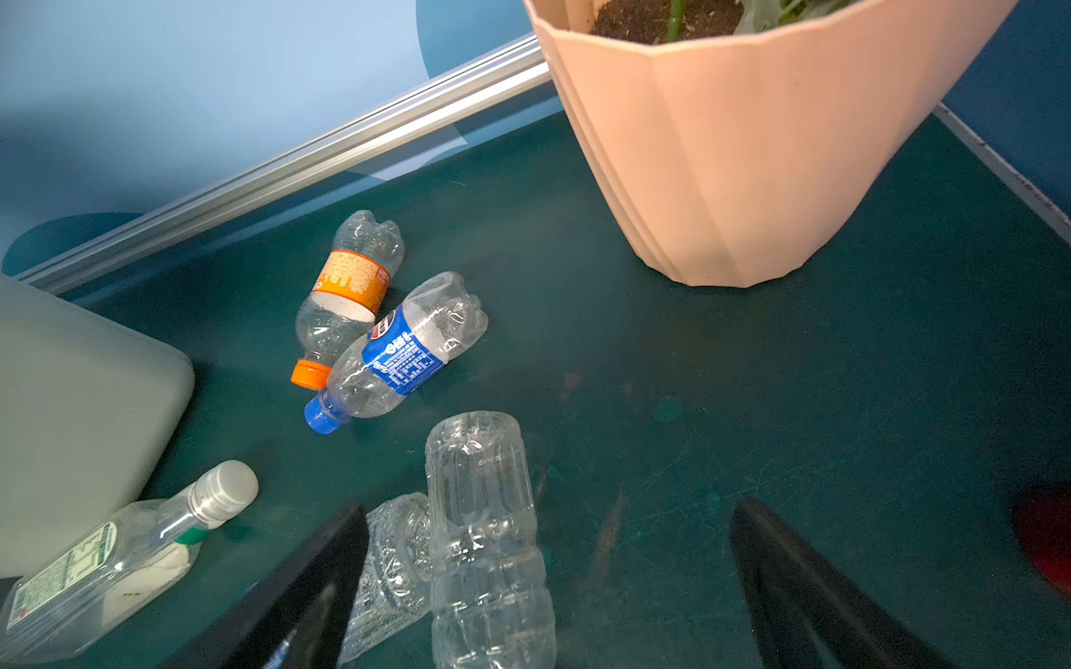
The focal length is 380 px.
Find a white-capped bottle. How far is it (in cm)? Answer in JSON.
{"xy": [117, 575], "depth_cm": 27.7}
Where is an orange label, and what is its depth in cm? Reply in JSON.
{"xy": [355, 277], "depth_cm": 33.4}
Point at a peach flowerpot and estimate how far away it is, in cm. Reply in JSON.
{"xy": [742, 137], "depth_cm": 14.0}
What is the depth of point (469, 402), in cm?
29.7
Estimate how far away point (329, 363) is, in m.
0.319
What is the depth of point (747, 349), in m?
0.246
